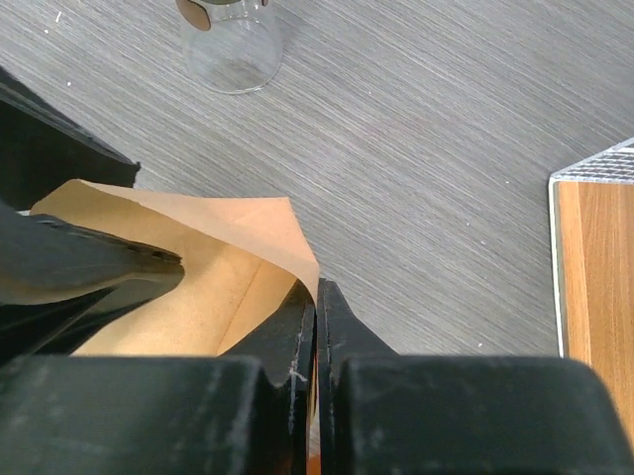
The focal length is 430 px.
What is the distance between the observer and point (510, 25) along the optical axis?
1.404 feet

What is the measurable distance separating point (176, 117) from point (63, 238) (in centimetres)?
32.8

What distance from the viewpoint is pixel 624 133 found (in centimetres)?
41.8

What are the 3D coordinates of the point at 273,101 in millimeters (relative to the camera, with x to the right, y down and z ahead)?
(-40, -126, 396)

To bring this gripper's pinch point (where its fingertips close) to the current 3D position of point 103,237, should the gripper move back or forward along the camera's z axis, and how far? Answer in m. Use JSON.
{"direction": "back", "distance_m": 0.044}

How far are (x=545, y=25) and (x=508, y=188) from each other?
182 mm

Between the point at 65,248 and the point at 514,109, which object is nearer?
the point at 65,248

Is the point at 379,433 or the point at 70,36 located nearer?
the point at 379,433

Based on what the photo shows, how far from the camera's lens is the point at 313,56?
0.407m

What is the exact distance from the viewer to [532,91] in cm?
41.7

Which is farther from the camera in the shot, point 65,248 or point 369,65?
point 369,65

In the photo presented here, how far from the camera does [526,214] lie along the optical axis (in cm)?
39.6

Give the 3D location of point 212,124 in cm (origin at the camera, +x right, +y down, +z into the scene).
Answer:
(-9.4, -10.3, 38.9)

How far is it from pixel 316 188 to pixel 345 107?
0.084 m

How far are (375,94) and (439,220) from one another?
0.133 m

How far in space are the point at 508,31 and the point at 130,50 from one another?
36.9cm

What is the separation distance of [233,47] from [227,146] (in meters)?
0.090

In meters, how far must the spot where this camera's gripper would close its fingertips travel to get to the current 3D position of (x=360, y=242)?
0.235

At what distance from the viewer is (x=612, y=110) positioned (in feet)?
1.380

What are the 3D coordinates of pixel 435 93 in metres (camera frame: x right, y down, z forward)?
(0.114, -0.139, 0.409)

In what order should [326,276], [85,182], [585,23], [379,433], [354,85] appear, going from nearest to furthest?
1. [379,433]
2. [85,182]
3. [326,276]
4. [354,85]
5. [585,23]

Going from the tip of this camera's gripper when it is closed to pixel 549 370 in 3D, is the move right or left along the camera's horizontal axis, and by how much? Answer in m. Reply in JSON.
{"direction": "right", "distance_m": 0.019}

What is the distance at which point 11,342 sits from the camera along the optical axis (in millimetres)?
100

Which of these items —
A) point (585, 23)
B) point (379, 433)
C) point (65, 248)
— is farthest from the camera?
point (585, 23)

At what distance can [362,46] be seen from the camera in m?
0.412

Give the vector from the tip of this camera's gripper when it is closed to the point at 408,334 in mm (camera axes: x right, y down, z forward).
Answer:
(80, 67, 221)

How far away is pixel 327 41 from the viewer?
410 millimetres
